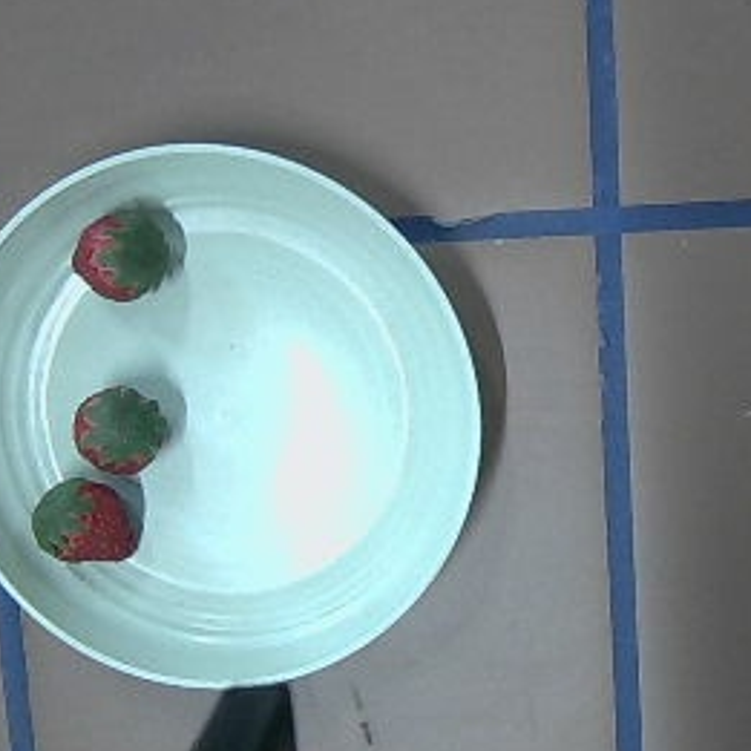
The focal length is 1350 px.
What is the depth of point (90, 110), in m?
0.493
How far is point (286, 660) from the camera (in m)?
0.497
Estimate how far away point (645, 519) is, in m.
0.505
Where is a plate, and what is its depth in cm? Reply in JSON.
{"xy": [369, 453], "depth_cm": 49.9}
